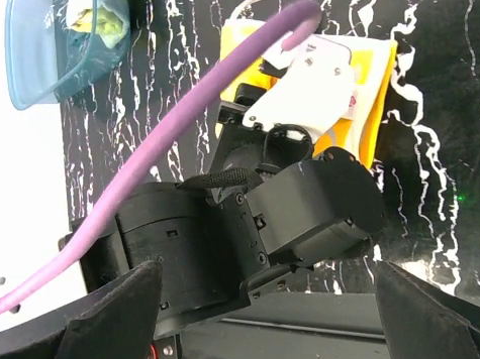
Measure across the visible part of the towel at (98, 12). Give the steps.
Actual span ≈ 9.0 cm
Edge pixels: (67, 12), (127, 12)
Span in pixels = 127 - 67 = 60 px
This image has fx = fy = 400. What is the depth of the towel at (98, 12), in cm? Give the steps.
Depth = focal length × actual span / span in pixels = 400 × 9.0 / 60 = 60.0 cm
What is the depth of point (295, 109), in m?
0.268
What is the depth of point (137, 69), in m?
0.606
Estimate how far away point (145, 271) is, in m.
0.134
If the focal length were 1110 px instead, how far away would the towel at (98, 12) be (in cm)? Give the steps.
Depth = focal length × actual span / span in pixels = 1110 × 9.0 / 60 = 166.5 cm
